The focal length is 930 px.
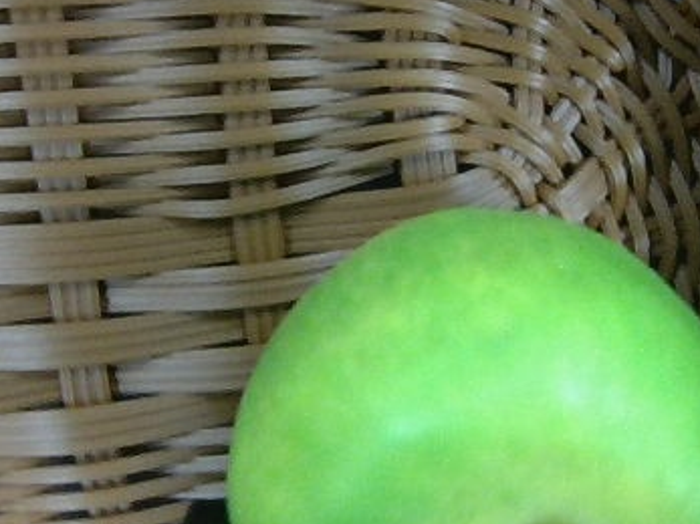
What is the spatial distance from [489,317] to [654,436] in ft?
0.08

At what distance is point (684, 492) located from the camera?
0.12 meters

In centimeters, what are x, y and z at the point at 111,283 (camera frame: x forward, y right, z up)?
(17.6, -4.3, -0.4)

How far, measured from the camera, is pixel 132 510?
18.6 centimetres

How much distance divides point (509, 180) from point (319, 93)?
40 millimetres

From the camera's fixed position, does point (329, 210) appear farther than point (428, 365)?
Yes

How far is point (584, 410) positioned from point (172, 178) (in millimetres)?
89

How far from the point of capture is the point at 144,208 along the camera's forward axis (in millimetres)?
173

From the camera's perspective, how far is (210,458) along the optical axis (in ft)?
0.60

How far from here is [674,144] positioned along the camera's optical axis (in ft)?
0.59

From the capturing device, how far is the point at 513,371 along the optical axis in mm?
118

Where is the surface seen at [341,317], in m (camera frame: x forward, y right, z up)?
(0.132, -0.001, -0.008)

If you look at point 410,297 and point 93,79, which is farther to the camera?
point 93,79

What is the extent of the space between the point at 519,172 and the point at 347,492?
7.9cm

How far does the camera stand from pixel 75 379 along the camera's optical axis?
178mm

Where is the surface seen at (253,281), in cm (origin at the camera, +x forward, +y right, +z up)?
(17.6, -1.8, -0.3)

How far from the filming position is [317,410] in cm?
12.5

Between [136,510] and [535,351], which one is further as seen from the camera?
[136,510]

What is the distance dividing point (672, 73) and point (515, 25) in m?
0.03

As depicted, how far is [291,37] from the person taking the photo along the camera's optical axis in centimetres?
16.8
